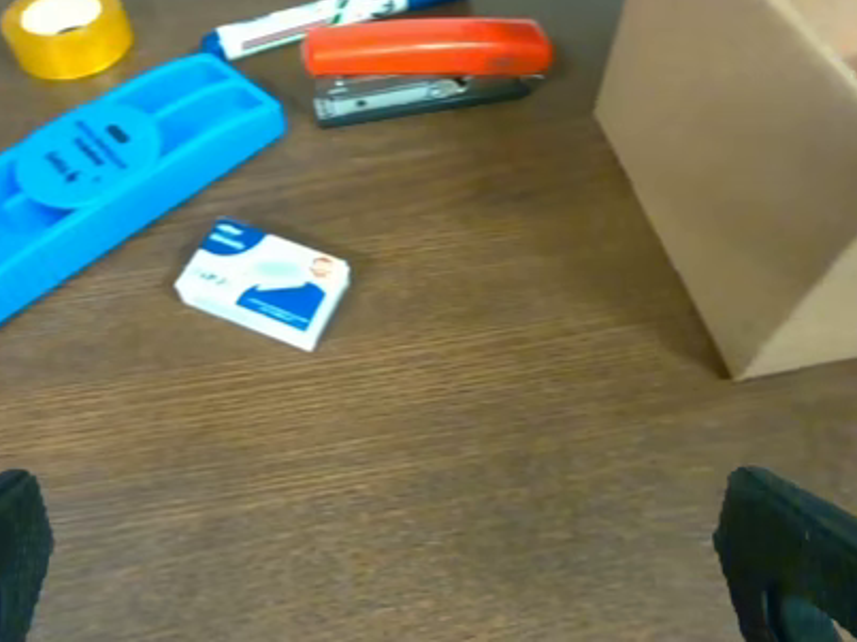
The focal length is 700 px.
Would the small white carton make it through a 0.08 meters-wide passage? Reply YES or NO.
YES.

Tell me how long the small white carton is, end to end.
I make the small white carton about 0.054 meters.

